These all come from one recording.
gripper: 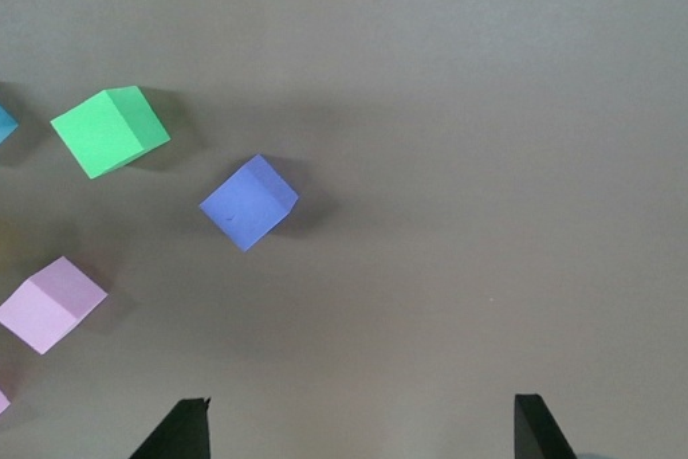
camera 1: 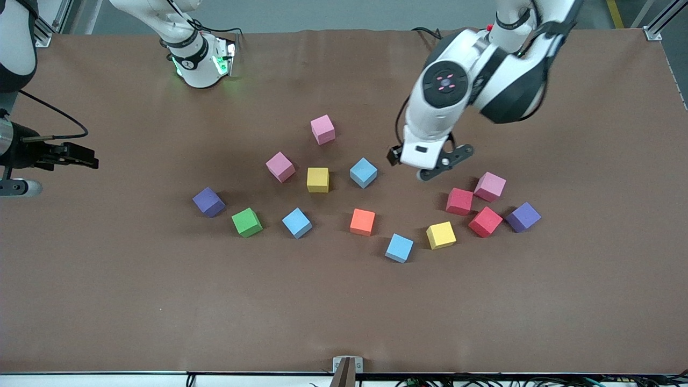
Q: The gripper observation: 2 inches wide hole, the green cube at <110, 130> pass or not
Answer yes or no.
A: No.
